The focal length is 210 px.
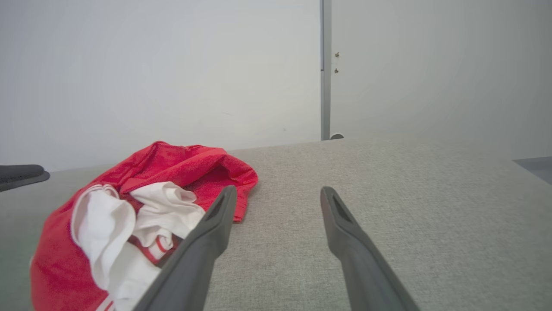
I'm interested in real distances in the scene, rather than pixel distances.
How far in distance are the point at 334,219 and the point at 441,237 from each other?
17.4 centimetres

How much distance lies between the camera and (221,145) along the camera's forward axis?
1.944 feet

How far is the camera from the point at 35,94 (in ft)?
1.681

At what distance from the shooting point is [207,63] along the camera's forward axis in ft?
1.620

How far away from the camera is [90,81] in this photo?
50.4 cm

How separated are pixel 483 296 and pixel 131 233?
0.266 meters

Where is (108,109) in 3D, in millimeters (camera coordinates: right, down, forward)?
(-426, -119, 538)

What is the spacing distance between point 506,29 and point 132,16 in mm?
906

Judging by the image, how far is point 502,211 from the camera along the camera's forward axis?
0.209 m

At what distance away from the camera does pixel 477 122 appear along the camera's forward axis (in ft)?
2.068

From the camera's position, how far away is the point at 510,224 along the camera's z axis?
0.194 meters

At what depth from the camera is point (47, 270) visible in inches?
6.40

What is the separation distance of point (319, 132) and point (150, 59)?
447mm

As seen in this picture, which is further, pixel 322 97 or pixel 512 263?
pixel 322 97

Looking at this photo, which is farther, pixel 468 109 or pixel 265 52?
pixel 468 109

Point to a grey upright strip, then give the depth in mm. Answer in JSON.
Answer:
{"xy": [327, 69], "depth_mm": 544}

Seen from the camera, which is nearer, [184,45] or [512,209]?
[512,209]

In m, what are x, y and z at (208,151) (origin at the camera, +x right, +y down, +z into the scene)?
(-0.076, -0.005, 0.247)
